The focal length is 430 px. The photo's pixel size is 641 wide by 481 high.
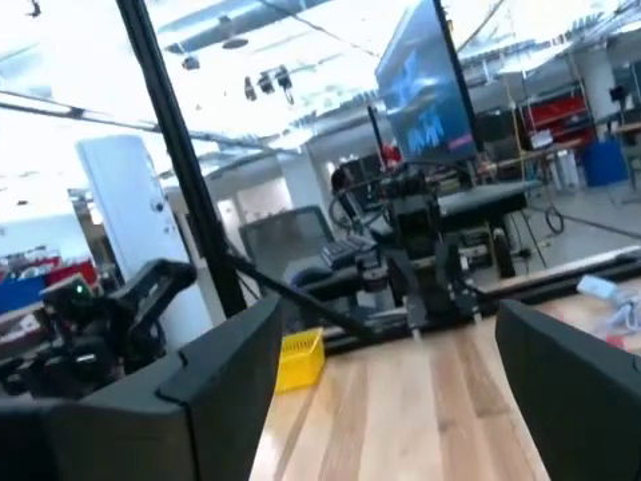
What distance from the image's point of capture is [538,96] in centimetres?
463.9

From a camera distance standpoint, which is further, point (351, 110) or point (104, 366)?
point (351, 110)

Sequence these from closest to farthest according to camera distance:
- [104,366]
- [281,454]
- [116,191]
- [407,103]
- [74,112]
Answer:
[281,454] < [104,366] < [407,103] < [116,191] < [74,112]

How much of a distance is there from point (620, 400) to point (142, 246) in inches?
150.12

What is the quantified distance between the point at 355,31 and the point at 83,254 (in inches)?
138.30

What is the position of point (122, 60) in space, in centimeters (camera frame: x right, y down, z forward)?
(-171.5, -156.2, 389.3)

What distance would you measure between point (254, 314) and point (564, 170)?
5.442 metres

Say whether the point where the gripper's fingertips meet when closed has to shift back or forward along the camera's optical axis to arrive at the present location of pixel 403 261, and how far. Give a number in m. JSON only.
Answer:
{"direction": "forward", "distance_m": 0.463}

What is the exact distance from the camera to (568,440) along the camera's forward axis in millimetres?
75

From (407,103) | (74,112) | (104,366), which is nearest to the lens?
(104,366)

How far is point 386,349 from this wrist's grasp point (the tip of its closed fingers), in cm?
65.2

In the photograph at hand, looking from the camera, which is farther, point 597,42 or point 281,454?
point 597,42

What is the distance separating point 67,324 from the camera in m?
0.715

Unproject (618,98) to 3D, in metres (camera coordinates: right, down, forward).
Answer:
(3.251, -1.551, 4.487)

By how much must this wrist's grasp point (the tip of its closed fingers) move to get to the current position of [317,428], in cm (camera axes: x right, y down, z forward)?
(-2.2, 22.1, 44.7)

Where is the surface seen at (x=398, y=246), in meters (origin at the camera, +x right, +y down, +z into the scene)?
(0.107, 0.008, 0.588)

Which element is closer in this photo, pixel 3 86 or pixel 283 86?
pixel 3 86

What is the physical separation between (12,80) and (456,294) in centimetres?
426.8

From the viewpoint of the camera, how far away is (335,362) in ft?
2.440

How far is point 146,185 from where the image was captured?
143.44 inches

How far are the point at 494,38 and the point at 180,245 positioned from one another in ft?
12.771

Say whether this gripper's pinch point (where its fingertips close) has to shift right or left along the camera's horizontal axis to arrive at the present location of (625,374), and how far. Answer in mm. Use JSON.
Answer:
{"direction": "right", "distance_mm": 30}

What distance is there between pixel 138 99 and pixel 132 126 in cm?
25.3

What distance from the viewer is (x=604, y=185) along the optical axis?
4.712 metres

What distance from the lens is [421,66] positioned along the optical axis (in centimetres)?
112.0

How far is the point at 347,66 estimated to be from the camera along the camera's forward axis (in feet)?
15.229

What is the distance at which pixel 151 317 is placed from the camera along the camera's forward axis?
86.9 cm
